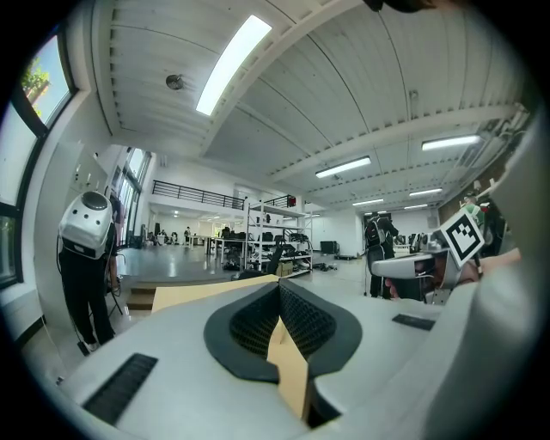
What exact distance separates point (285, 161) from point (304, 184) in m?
1.400

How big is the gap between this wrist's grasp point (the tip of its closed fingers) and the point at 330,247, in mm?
6444

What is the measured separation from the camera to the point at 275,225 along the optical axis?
9.836 feet

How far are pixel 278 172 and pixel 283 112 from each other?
5.813 ft

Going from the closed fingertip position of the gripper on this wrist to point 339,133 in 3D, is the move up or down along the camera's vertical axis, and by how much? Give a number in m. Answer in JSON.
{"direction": "up", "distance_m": 1.497}

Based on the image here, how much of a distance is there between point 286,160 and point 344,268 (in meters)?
4.087

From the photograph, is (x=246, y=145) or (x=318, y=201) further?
(x=318, y=201)

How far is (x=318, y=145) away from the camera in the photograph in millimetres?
2172

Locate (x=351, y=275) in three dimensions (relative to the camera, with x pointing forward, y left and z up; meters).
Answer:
(3.417, -2.281, -1.684)

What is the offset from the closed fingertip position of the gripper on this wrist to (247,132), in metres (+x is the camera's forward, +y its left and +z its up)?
(1.801, 0.481, 1.513)

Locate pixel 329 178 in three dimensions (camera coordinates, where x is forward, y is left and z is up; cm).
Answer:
(349.3, -153.8, 119.7)

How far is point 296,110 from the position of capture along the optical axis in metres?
1.460

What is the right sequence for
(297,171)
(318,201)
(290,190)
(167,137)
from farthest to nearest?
(318,201)
(290,190)
(297,171)
(167,137)

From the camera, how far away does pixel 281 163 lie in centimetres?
288.1

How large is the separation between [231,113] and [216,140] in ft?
2.323

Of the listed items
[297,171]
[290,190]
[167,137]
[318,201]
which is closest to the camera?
[167,137]

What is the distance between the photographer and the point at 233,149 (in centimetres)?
235.8

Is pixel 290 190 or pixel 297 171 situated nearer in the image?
pixel 297 171

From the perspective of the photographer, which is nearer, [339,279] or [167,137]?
[167,137]

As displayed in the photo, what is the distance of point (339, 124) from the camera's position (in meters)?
1.613

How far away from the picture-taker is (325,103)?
4.249 ft

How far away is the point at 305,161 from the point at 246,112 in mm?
1582

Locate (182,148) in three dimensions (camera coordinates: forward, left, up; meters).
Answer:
(1.946, 1.757, 1.346)

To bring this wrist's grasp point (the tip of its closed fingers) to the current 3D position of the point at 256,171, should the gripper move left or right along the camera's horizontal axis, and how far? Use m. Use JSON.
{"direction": "left", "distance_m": 0.516}

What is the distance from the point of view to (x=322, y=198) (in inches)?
205.33

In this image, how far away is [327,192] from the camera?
450.4 cm

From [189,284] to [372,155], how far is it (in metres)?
4.485
